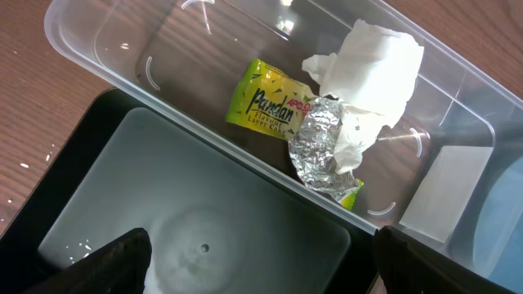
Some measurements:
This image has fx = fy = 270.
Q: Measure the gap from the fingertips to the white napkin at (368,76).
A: 15.8 cm
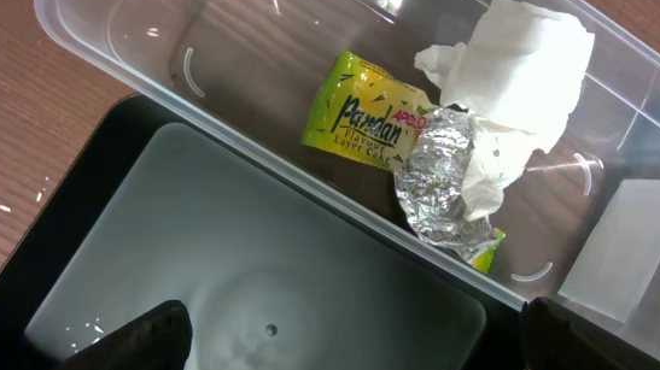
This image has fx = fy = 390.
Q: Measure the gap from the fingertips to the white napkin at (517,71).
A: 15.7 cm
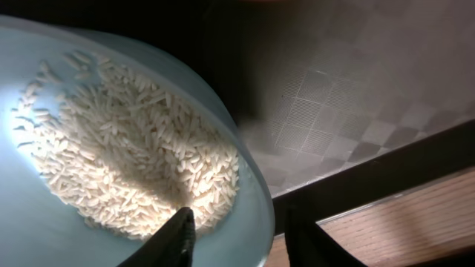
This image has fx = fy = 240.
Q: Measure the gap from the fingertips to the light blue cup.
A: 8.9 cm
